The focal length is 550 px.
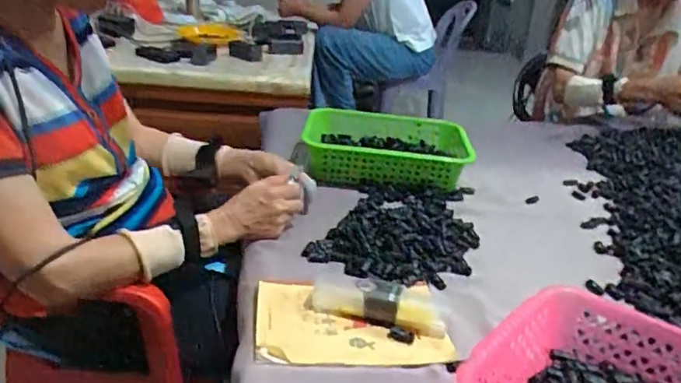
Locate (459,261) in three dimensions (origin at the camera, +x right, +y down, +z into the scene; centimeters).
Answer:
(16.4, 9.7, 76.4)

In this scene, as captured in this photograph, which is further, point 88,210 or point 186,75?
point 186,75

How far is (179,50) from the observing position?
2.03m

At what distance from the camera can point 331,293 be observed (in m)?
0.64

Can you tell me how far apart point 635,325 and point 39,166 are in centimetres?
66.4

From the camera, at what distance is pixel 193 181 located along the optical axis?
0.93 metres

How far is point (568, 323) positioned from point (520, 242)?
1.040 feet

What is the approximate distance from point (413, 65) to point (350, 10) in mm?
423

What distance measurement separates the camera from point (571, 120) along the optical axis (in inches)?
57.35

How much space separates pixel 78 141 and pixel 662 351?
0.68 meters

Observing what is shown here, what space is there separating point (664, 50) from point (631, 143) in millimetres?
406

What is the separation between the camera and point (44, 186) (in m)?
0.67

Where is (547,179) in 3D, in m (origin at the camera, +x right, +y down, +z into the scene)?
(0.405, -0.024, 1.078)

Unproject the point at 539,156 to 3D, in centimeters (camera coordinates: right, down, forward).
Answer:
(44.4, -7.9, 122.9)

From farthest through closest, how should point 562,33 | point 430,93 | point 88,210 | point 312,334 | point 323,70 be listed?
1. point 430,93
2. point 323,70
3. point 562,33
4. point 88,210
5. point 312,334

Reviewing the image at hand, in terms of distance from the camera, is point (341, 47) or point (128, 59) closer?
point (128, 59)

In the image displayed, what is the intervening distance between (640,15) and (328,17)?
62.20 inches

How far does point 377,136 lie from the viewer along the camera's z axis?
3.640 ft

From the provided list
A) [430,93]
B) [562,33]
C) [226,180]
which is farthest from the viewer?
[430,93]

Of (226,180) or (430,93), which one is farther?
(430,93)

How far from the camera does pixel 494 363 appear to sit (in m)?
0.45

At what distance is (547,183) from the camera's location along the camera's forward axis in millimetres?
1058

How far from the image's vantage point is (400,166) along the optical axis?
3.111 feet
